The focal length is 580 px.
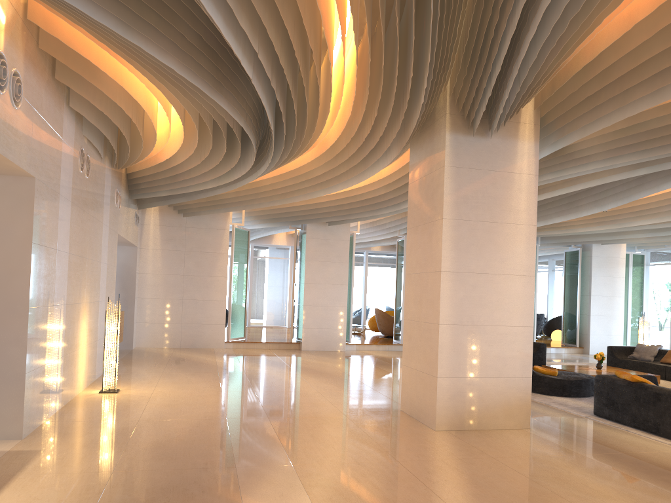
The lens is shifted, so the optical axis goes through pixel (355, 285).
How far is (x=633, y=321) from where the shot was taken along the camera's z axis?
764 inches

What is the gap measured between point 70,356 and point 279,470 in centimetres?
413

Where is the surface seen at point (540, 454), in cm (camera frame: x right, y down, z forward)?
(189, 173, 594)

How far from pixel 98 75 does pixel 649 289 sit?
1844cm

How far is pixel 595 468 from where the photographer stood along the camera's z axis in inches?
216

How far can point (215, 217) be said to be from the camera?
51.9 feet

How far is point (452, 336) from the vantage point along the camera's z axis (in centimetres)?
687

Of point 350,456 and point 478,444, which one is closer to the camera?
point 350,456

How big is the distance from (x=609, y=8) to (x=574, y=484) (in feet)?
13.1

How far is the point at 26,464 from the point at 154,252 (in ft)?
36.1

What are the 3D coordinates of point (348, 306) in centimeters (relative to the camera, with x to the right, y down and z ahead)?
(-20, 64, 1700)

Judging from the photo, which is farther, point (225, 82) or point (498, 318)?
point (498, 318)

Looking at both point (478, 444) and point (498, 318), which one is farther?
point (498, 318)

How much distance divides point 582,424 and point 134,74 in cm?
720

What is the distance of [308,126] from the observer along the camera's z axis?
8.80 meters

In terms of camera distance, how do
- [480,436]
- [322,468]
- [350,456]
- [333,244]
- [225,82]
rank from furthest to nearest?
1. [333,244]
2. [480,436]
3. [225,82]
4. [350,456]
5. [322,468]

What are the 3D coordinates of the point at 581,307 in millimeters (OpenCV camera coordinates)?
(7344, 731, 18890)

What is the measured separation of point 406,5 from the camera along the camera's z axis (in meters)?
6.68

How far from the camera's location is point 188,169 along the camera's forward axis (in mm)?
11048

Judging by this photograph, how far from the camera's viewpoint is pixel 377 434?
257 inches

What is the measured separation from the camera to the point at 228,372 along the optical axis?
1115 centimetres

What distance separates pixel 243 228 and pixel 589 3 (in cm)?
1306

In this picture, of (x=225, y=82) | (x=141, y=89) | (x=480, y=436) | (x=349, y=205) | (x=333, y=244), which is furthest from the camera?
(x=333, y=244)
